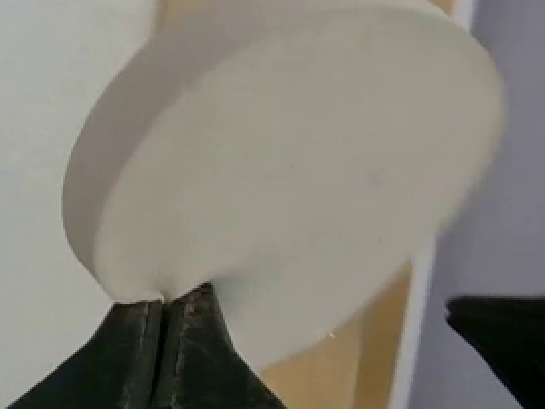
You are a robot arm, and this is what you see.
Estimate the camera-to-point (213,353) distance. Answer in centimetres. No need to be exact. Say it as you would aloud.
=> ten centimetres
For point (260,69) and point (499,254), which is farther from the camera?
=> point (499,254)
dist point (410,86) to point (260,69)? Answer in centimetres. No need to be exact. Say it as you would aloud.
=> three centimetres
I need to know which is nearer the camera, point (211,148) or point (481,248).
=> point (211,148)
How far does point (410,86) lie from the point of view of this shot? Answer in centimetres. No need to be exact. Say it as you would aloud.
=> thirteen centimetres
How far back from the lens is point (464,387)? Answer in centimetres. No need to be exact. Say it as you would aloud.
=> eighty-five centimetres
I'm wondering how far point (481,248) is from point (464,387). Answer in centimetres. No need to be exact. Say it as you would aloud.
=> fifteen centimetres
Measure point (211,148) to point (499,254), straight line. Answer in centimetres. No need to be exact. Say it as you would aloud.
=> seventy-seven centimetres
